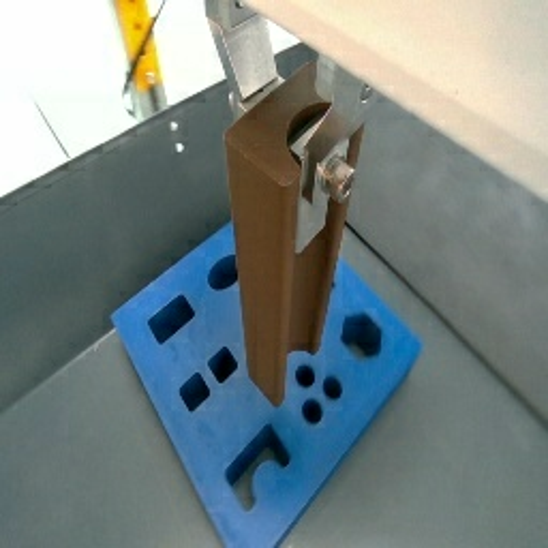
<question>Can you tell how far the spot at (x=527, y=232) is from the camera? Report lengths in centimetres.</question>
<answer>35.2 centimetres.</answer>
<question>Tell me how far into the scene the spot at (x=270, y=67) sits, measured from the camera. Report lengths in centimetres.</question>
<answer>12.7 centimetres.</answer>
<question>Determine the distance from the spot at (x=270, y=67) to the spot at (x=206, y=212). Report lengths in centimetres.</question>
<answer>31.9 centimetres.</answer>
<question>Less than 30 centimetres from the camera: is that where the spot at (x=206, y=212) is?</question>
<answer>No.</answer>
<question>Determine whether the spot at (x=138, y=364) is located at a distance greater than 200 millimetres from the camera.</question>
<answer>Yes.</answer>
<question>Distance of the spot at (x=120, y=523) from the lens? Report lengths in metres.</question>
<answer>0.304 metres.</answer>
